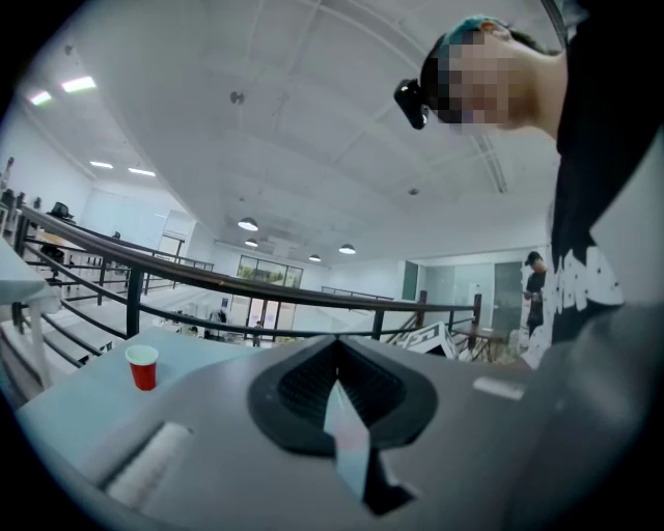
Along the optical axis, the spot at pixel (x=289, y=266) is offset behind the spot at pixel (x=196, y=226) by 3.05 metres.
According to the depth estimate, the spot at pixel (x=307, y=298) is 0.79 metres from the camera.
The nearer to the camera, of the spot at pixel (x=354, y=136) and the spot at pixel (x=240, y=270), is the spot at pixel (x=354, y=136).
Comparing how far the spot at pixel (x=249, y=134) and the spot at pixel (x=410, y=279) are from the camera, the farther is the spot at pixel (x=410, y=279).
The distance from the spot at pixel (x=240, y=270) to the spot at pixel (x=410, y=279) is 7.38 metres.
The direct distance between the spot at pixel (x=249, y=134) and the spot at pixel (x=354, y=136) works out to 2.33 metres.
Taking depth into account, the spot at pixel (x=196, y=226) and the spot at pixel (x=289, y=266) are 4.31 metres apart.
